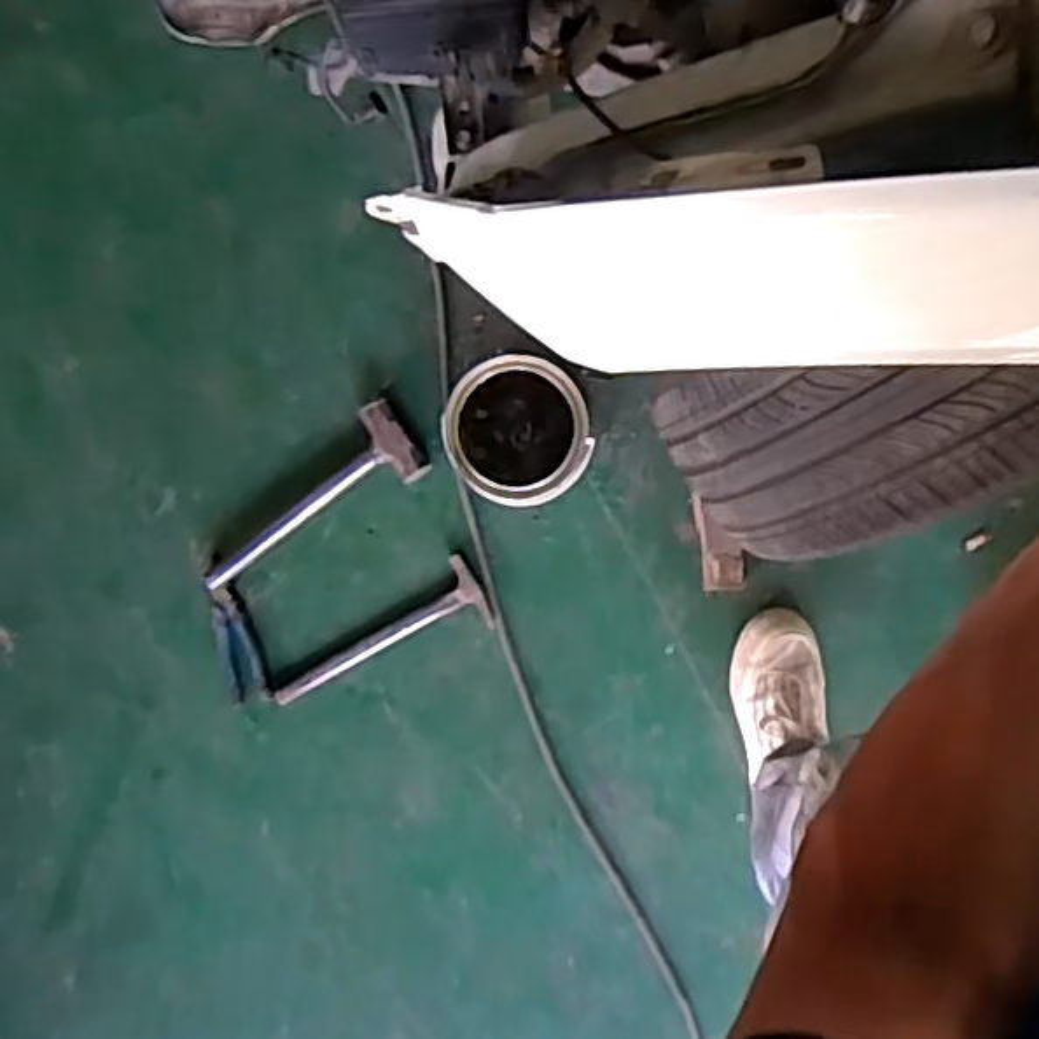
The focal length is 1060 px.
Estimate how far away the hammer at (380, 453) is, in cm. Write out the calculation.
Edges: (204, 581), (425, 456)
Physical span across the view: about 32.7 cm
Span in pixels = sqrt((425 - 204)^2 + (581 - 456)^2) = 254 px
Depth = focal length * physical span / span in pixels = 1060 * 32.7 / 254 = 136.5 cm
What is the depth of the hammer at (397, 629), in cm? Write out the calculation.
Edges: (274, 692), (487, 604)
Physical span across the view: about 29.8 cm
Span in pixels = sqrt((487 - 274)^2 + (692 - 604)^2) = 230 px
Depth = focal length * physical span / span in pixels = 1060 * 29.8 / 230 = 137.3 cm
